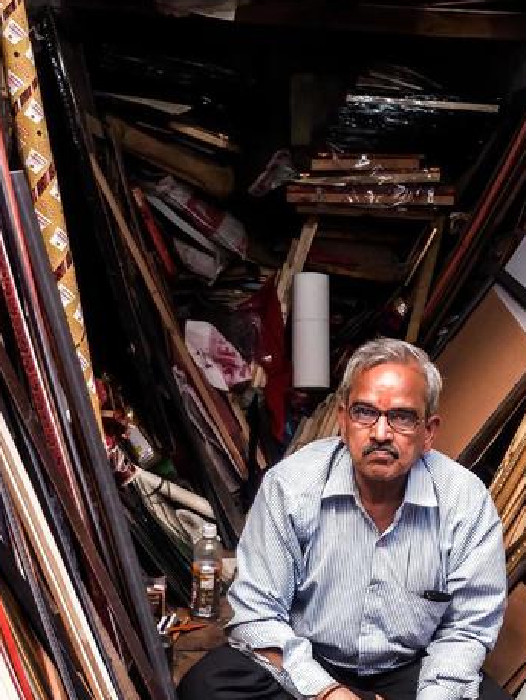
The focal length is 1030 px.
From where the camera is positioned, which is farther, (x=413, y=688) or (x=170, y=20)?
(x=170, y=20)

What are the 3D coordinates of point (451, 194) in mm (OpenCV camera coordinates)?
(826, -679, 4420)

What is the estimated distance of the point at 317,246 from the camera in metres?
4.69

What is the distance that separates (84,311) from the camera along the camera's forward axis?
4.24 m

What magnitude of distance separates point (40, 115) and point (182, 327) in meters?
1.85

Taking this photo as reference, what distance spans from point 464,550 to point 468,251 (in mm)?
1807

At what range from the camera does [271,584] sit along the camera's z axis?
2762 mm

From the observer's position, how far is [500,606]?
275 cm

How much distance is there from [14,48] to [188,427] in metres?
1.91

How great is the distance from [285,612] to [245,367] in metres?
1.91

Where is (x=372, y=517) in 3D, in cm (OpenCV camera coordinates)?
(30, 45, 278)

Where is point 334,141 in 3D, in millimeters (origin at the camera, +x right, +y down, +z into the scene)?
(319, -937, 4567)

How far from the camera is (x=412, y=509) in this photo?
110 inches

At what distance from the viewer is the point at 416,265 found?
4.53 metres

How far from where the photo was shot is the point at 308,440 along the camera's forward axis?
4.35m

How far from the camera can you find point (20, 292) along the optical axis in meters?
2.44

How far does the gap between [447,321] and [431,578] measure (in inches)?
69.9

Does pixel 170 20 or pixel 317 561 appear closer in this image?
pixel 317 561

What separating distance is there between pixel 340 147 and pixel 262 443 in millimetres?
1355

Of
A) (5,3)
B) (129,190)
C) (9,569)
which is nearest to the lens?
(9,569)

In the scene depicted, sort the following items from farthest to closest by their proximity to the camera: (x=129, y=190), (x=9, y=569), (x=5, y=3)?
1. (x=129, y=190)
2. (x=5, y=3)
3. (x=9, y=569)

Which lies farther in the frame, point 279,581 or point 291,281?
point 291,281

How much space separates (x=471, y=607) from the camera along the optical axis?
275cm
